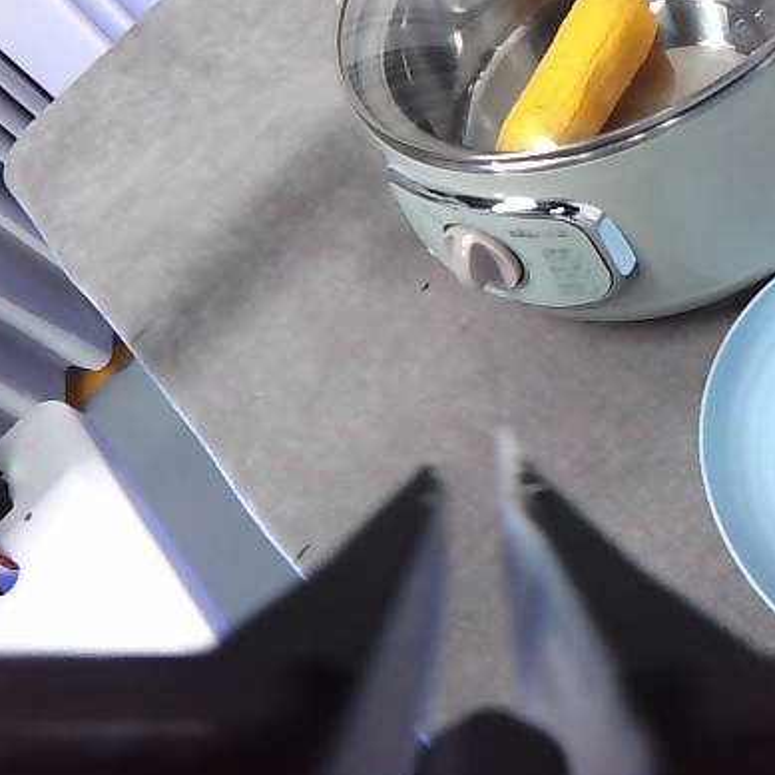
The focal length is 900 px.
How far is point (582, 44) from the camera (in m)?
0.423
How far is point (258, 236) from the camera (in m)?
0.592
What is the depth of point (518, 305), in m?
0.475
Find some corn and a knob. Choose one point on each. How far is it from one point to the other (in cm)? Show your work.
Corn: at (596, 52), depth ≈ 42.0 cm
Knob: at (483, 261), depth ≈ 38.3 cm
Offset in the image plane ≈ 11.3 cm
Depth offset = 42.0 - 38.3 = 3.7 cm
Straight-line distance = √(offset in the image plane² + depth offset²) = √(11.3² + 3.7²) = 11.9 cm
